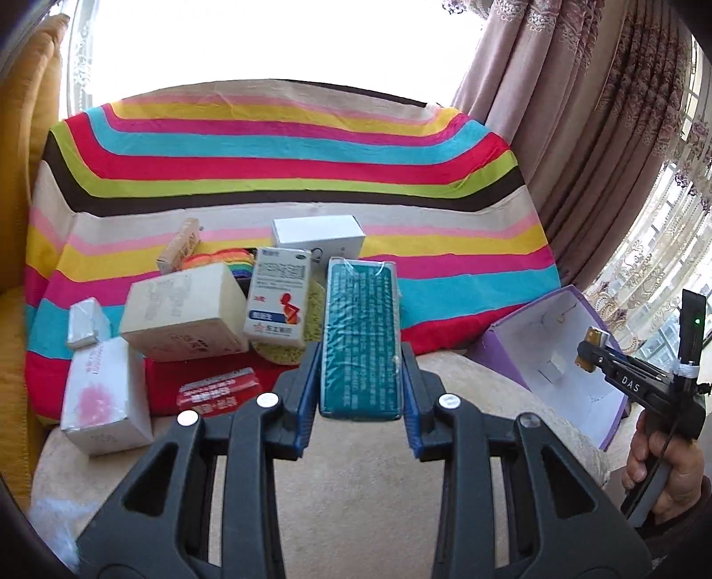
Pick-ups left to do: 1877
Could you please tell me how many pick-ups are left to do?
There are 1877 pick-ups left to do.
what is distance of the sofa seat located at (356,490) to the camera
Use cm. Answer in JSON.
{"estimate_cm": 11.8}
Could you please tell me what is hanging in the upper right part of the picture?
It is a mauve-brown curtain.
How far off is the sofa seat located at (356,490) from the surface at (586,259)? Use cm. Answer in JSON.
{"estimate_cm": 112.7}
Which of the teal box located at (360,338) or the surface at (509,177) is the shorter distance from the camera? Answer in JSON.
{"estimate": "teal box located at (360,338)"}
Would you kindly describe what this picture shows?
A black gripper holds a teal, plastic-wrapped box in front of a seat draped with a colorful striped cloth, with several other boxes on the left, and a hand holding a black device and an open purple-edged box on the right.
